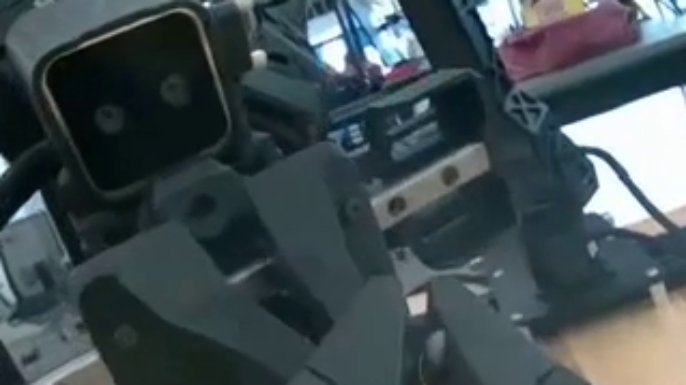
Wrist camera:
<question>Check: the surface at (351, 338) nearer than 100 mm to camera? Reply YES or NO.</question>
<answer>YES</answer>
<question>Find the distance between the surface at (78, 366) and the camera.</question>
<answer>165 mm</answer>
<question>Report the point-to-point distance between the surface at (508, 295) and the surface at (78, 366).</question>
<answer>471 mm</answer>
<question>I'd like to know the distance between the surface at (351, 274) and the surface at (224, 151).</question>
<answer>62 mm</answer>
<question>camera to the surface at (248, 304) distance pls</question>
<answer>152 mm</answer>
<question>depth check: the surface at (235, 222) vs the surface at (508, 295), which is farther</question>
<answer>The surface at (508, 295)</answer>
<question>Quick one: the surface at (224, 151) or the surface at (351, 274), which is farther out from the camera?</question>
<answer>The surface at (224, 151)</answer>
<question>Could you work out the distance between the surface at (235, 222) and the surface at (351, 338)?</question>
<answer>95 mm</answer>
